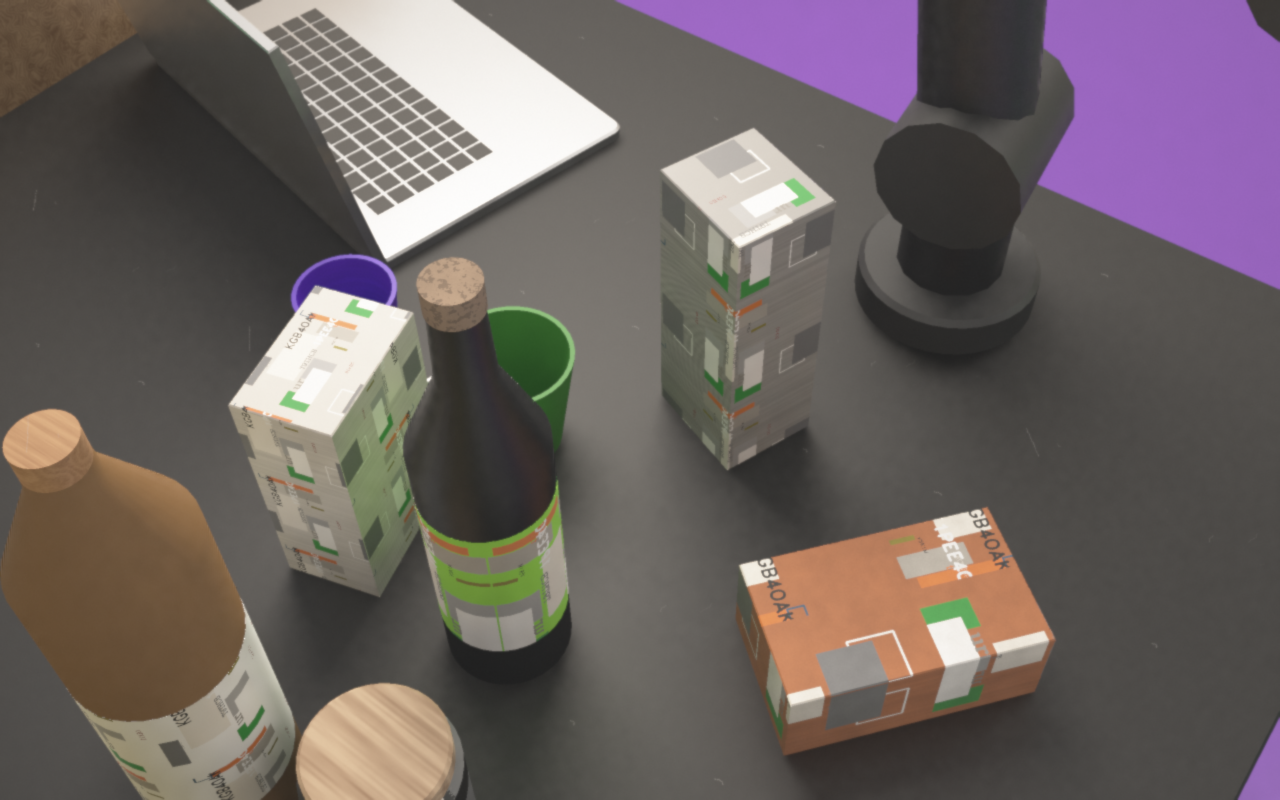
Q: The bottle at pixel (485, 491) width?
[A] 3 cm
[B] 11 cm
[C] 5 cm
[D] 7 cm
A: D
